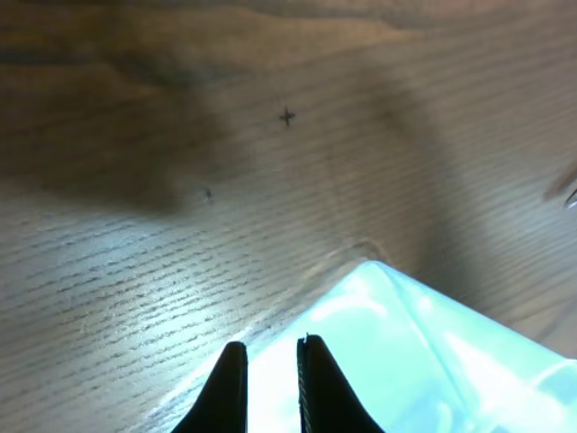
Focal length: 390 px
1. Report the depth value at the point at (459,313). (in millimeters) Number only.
207
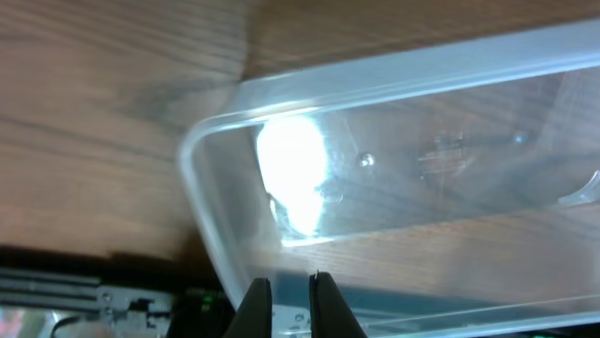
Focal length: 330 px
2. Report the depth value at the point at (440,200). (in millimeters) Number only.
290
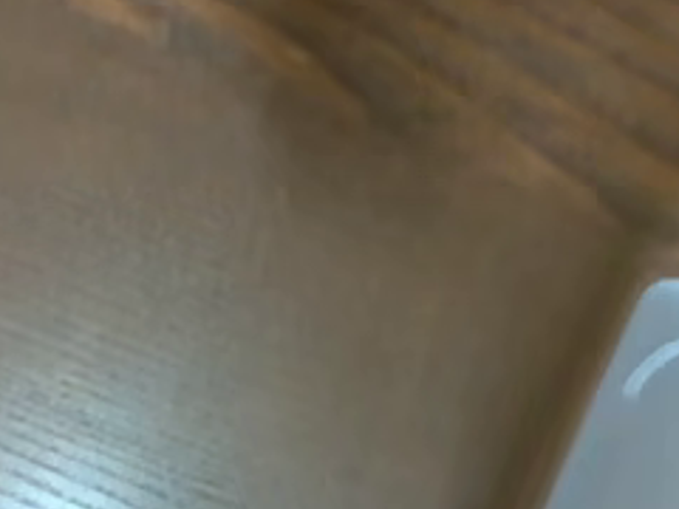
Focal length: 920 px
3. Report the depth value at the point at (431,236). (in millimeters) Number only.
262
